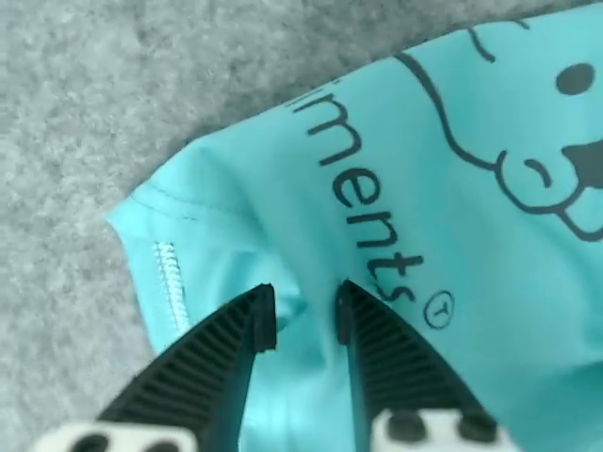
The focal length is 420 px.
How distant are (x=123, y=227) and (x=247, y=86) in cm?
6.4

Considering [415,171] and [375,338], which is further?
[415,171]

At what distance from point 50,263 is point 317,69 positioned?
11.6 cm

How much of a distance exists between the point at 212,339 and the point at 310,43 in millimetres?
95

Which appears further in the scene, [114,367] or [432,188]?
[114,367]

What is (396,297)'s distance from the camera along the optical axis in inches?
5.22

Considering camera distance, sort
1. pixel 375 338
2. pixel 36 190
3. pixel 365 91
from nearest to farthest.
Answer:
pixel 375 338 < pixel 365 91 < pixel 36 190

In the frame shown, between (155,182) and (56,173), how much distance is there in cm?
3.8

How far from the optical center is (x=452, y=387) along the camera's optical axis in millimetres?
87

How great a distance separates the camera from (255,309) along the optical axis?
0.114m

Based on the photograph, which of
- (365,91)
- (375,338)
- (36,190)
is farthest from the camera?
(36,190)

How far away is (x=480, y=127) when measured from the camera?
12.8 cm

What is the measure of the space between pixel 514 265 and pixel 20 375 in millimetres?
180

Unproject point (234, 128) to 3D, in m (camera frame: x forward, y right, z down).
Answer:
(0.131, -0.020, -0.031)

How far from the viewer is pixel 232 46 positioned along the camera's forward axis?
0.138 metres

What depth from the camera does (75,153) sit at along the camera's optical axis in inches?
5.78

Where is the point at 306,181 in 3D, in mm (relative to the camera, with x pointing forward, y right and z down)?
(129, 2, -14)

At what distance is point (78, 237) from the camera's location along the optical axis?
0.498 feet

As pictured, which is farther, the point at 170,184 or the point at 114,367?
the point at 114,367

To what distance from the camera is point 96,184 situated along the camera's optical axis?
0.487 ft

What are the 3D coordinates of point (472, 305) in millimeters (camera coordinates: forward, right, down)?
(133, 54, 24)

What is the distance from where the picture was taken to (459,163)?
0.426 ft

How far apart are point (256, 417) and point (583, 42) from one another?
15.3cm
